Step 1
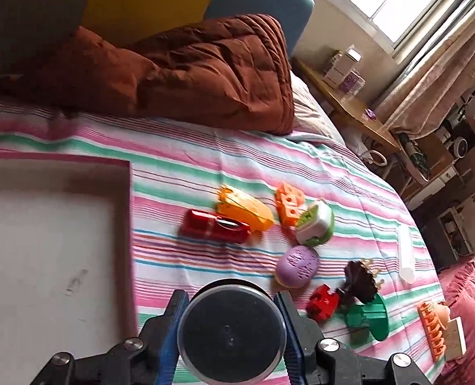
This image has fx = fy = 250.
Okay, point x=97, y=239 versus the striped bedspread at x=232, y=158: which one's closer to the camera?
point x=97, y=239
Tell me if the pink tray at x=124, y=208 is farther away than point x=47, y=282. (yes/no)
yes
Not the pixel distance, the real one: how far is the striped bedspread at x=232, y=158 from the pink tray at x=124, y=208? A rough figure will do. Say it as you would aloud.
one hundred ninety millimetres
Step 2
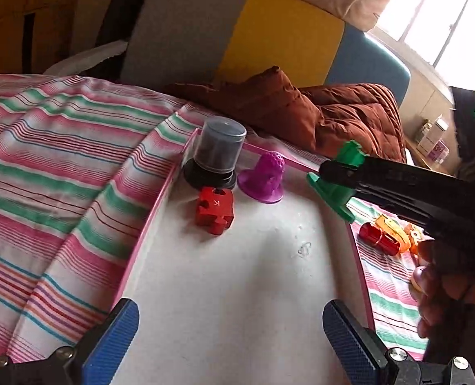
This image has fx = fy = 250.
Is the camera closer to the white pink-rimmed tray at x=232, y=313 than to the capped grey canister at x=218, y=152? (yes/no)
yes
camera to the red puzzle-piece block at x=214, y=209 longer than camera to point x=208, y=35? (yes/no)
no
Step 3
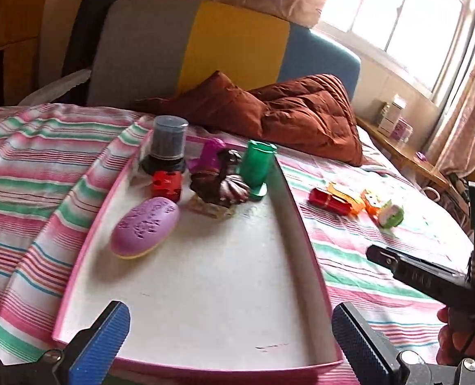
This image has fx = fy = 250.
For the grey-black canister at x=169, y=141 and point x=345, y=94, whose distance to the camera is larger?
point x=345, y=94
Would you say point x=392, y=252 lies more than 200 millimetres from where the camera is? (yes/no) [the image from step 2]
yes
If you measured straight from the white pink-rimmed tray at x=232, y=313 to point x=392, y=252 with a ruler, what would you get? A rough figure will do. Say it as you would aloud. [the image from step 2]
two hundred sixty-two millimetres
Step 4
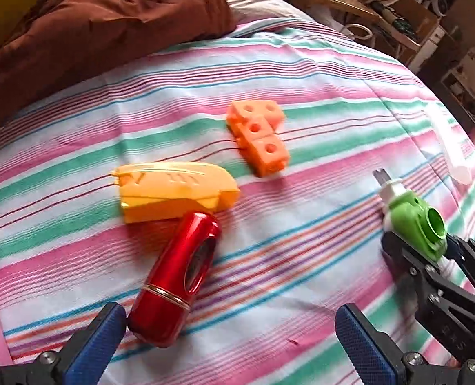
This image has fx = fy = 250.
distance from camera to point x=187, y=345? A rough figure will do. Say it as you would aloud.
one hundred ten millimetres
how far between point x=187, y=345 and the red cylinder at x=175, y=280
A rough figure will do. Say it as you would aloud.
thirty-nine millimetres
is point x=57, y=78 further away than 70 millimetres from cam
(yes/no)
yes
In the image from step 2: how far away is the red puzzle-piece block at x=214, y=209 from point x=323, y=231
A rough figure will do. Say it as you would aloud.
one hundred thirty-four millimetres
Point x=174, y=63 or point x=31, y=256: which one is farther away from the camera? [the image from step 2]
point x=174, y=63
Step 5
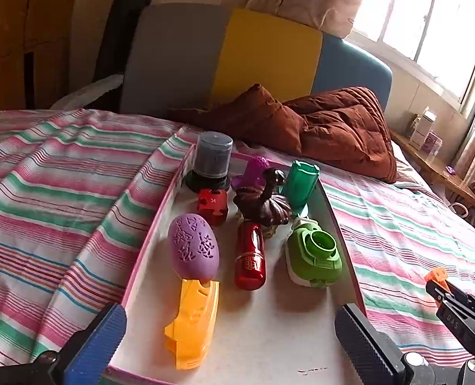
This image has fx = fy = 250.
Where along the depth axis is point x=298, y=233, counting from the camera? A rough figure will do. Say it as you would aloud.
two hundred thirty-three millimetres
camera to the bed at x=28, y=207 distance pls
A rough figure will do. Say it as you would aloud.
two hundred twenty-six millimetres
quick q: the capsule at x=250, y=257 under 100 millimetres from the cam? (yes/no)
no
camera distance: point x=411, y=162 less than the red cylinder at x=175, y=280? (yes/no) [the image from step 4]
no
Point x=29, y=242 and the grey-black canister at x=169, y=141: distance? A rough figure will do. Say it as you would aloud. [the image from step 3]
one hundred ninety millimetres
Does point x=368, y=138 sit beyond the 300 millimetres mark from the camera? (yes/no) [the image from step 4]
no
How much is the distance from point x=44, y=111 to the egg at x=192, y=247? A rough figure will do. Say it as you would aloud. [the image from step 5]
five hundred eighty-three millimetres
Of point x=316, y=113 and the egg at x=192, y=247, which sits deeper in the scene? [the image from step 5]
point x=316, y=113
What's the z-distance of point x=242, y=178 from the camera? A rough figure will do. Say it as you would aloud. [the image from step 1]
three hundred forty-six millimetres
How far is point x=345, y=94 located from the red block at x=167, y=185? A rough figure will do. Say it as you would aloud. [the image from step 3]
six hundred fifty-nine millimetres
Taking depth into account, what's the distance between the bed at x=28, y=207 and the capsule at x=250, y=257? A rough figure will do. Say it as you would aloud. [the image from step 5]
two hundred sixty-eight millimetres
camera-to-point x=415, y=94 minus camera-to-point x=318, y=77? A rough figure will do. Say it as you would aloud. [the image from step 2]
two hundred forty-one millimetres
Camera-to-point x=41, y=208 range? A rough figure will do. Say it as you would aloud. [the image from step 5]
two hundred thirty millimetres
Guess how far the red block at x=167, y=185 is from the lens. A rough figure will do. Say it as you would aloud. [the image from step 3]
two hundred sixty-two millimetres
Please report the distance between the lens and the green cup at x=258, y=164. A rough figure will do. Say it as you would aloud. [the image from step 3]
three hundred thirteen millimetres
